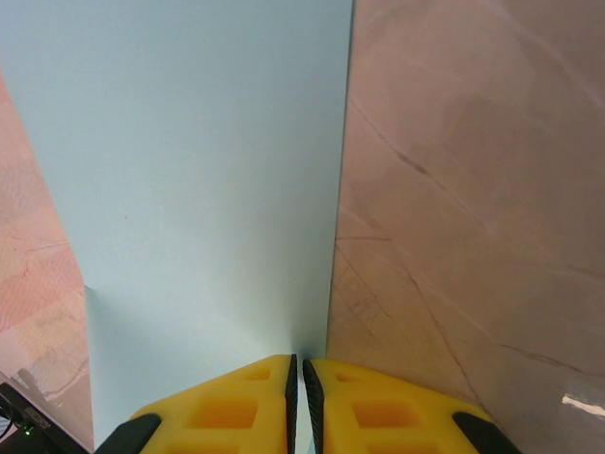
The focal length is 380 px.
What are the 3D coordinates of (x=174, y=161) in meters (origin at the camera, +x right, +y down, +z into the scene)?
(-0.028, -0.014, 0.082)

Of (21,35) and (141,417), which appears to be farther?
(21,35)

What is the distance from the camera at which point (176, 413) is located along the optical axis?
6.2 centimetres

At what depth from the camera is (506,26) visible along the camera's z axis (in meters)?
0.04

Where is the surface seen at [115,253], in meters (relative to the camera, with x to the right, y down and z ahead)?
(-0.059, 0.008, 0.119)

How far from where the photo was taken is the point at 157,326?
0.418 ft

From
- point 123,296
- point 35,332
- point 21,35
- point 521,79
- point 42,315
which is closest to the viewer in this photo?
point 521,79

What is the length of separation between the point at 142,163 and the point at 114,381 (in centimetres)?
13.8

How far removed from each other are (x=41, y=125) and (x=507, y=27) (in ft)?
0.38

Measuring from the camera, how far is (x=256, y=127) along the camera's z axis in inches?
2.57

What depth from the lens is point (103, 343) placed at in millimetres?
166

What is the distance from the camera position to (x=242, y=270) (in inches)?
3.42

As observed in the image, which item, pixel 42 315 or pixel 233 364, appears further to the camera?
pixel 42 315

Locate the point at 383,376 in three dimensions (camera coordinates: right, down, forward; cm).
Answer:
(1.6, 3.0, 7.6)

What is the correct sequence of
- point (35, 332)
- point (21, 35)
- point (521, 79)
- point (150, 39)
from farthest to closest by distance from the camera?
point (35, 332)
point (21, 35)
point (150, 39)
point (521, 79)

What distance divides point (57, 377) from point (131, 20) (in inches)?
11.41

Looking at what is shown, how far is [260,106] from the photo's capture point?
0.06m

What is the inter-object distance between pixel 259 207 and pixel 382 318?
0.104 ft

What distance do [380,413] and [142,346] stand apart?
0.11 m

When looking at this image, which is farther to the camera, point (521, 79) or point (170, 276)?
point (170, 276)

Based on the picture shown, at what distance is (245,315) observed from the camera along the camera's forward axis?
9.5 centimetres

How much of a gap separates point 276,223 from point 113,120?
0.05 m

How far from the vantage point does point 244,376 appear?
0.08 meters
